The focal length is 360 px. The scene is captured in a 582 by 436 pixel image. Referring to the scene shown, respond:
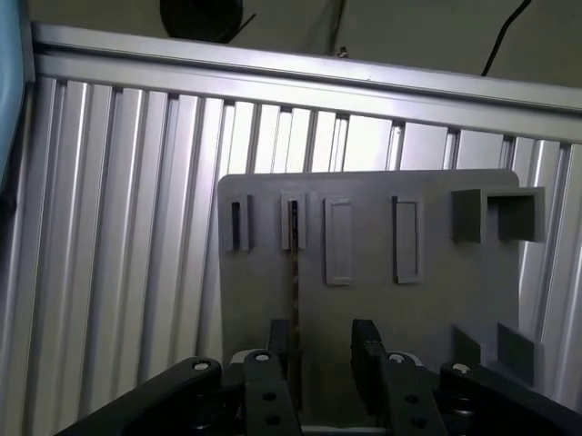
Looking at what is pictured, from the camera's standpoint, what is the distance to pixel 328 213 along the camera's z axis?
0.24m

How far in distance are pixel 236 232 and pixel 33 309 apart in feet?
0.53

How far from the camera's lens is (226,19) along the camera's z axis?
101.3 cm

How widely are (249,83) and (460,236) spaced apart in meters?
0.18

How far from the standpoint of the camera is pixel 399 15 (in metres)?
1.03

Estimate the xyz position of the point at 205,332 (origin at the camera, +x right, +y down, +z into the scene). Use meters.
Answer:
(-0.061, 0.079, 0.253)

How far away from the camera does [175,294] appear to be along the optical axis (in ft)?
0.83

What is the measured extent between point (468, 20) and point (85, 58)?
1126 millimetres

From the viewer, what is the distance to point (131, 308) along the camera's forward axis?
25.4cm

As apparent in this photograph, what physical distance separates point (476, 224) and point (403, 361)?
135mm

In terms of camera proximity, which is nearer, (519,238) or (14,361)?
(519,238)

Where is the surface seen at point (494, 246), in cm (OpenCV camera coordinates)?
(13.9, 1.7, 24.5)

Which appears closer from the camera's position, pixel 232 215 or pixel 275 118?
pixel 232 215

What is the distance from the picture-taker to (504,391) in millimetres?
94

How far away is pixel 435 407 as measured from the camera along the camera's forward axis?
83mm

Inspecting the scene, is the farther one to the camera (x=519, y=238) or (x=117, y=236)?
(x=117, y=236)

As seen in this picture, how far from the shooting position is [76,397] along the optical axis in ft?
0.84

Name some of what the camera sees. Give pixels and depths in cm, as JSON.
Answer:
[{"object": "grey holder plate", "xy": [364, 301], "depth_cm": 24.5}]
